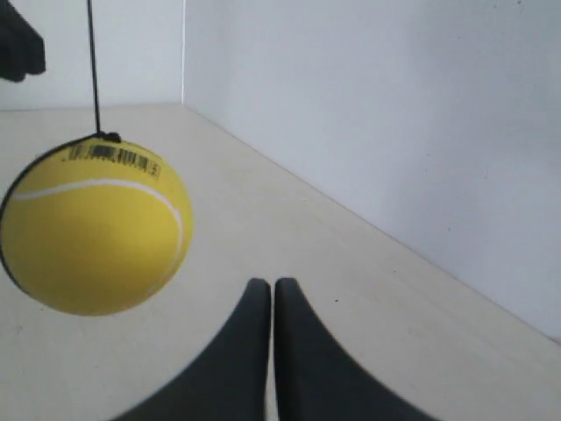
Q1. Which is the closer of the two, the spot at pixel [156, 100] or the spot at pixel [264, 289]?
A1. The spot at pixel [264, 289].

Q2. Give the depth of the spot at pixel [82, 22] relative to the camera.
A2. Approx. 76.1cm.

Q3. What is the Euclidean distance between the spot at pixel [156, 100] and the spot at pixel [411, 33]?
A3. Approx. 60.1cm.

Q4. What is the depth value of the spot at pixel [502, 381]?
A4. Approx. 32.3cm.

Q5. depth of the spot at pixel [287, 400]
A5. Approx. 6.5cm.

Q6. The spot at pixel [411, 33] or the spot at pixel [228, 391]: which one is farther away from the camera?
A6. The spot at pixel [411, 33].

